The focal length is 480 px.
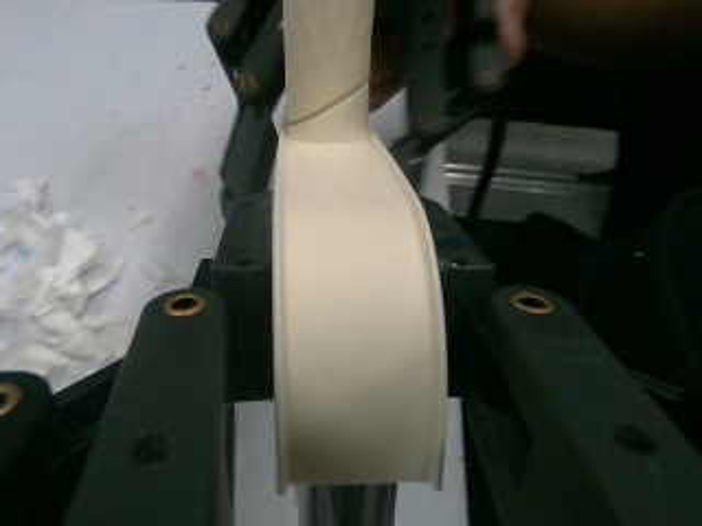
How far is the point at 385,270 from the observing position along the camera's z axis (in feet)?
0.26

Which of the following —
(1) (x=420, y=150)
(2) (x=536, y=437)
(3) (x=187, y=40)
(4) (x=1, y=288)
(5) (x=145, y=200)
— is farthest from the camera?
(3) (x=187, y=40)

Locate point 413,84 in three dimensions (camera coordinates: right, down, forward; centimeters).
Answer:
(2.0, -5.7, 15.5)

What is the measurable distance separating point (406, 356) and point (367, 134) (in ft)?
0.21

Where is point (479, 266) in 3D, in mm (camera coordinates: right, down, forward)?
(22, 1, 86)

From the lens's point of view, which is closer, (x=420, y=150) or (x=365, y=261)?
(x=365, y=261)

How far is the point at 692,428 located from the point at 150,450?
7.2 centimetres

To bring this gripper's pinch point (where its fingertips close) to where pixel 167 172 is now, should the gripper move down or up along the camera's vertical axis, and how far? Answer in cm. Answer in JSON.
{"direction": "up", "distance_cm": 5.3}

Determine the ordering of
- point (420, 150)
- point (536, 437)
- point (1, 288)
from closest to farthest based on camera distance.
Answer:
point (536, 437), point (420, 150), point (1, 288)

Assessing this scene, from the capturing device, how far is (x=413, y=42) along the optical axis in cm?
15.5

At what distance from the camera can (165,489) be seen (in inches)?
1.73

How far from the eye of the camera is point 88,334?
0.21m

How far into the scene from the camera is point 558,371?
6.4 cm

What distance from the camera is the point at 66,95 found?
0.34 m

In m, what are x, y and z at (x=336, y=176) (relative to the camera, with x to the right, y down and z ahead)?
(-0.003, -0.018, 0.100)

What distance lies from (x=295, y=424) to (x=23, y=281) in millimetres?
226

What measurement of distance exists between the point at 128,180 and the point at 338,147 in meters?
0.22

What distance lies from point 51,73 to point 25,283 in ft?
0.72

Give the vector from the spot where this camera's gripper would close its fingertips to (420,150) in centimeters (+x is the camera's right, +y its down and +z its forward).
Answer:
(2.8, -3.3, 5.2)

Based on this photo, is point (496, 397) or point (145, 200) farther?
point (145, 200)

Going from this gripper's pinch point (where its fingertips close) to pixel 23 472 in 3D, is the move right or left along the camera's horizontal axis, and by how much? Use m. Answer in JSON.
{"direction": "left", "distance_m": 0.032}

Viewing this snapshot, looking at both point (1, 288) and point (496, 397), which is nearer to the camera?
point (496, 397)

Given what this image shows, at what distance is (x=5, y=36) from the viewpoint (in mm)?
396

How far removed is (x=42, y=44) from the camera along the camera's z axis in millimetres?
390

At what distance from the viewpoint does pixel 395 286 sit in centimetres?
7.9

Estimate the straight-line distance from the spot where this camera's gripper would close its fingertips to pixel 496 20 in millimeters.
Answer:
105

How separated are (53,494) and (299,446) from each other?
0.114ft
